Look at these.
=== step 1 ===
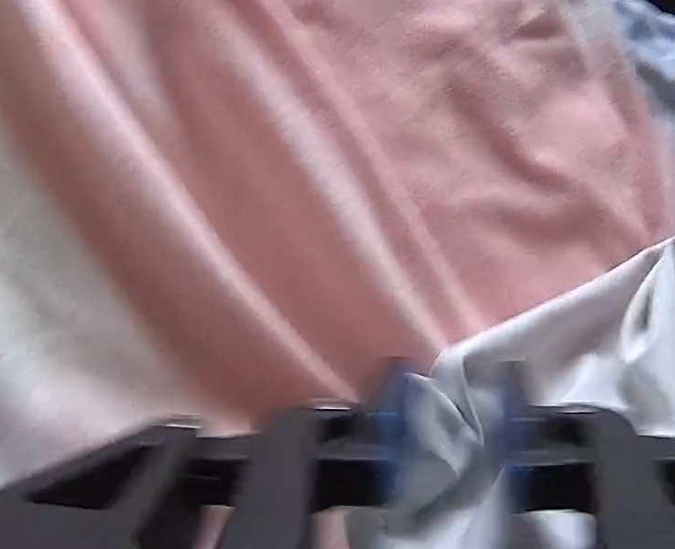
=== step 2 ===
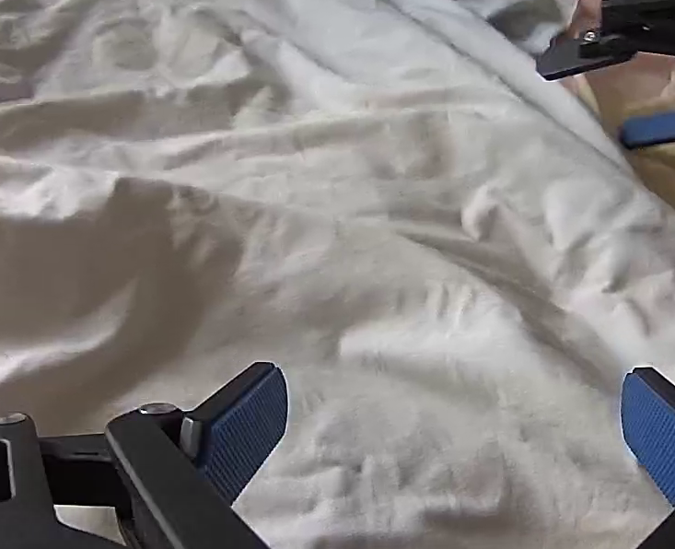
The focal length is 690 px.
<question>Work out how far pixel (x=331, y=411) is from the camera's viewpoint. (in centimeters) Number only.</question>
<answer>22.2</answer>
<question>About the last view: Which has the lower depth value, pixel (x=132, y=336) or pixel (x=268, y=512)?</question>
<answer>pixel (x=268, y=512)</answer>
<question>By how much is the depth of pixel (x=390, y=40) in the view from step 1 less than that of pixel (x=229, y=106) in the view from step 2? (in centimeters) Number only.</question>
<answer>15.1</answer>
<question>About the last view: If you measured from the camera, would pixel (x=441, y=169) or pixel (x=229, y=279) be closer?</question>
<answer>pixel (x=229, y=279)</answer>
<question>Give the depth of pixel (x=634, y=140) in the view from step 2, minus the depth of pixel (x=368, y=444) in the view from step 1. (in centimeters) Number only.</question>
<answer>24.9</answer>
